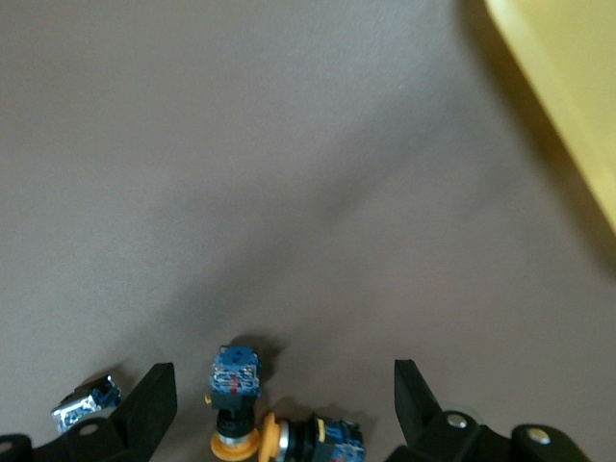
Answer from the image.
Image-frame vertical shift to point the gripper at the yellow buttons at column 269, row 442 = down
the yellow buttons at column 269, row 442 left-right offset relative to the gripper (cm; use signs: + is left) = 1.9
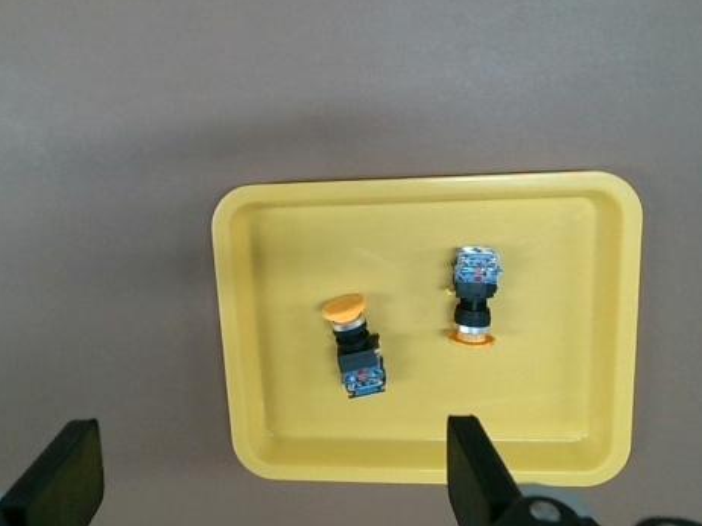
Image-frame vertical shift to point the gripper at the yellow tray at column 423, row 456 = down
the yellow tray left-right offset relative to the gripper (cm; use signs: + is left) = -10.9
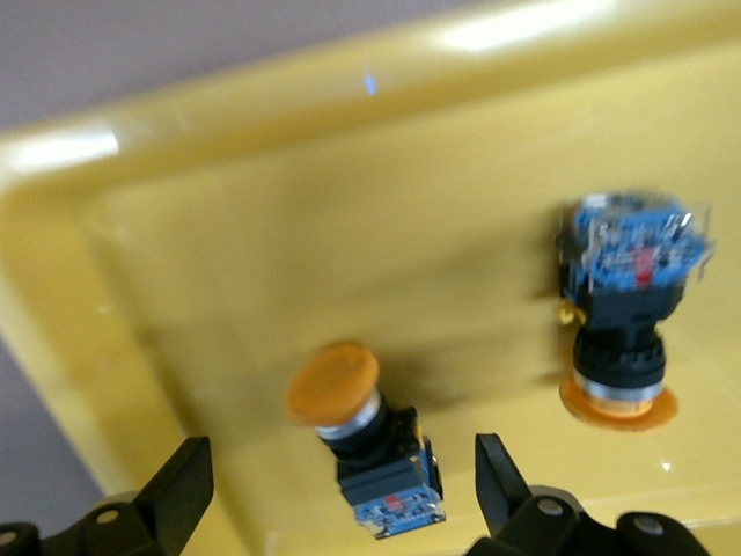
Image-frame vertical shift to point the gripper at the tray at column 233, row 129 = up
the yellow-capped button at column 368, row 445 left-right offset relative to the gripper (cm; use signs: + is left) = -0.9
